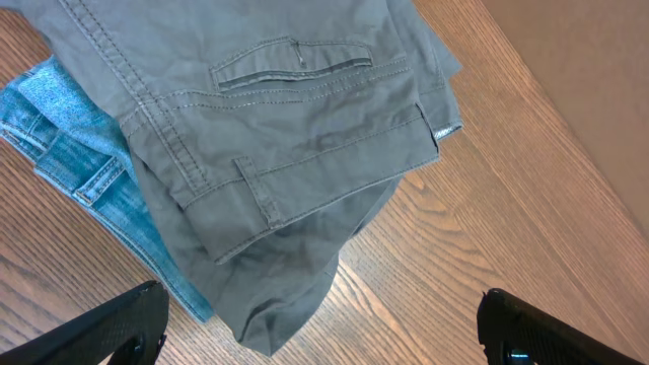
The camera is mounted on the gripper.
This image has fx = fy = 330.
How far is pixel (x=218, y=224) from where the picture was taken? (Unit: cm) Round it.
19 centimetres
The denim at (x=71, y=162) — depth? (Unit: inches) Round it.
8 inches
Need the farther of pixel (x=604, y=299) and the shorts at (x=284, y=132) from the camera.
pixel (x=604, y=299)
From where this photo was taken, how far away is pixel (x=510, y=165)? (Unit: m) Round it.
0.41 metres
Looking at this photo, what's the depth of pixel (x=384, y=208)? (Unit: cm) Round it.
33 centimetres
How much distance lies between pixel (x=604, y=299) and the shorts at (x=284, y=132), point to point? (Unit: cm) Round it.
50 centimetres
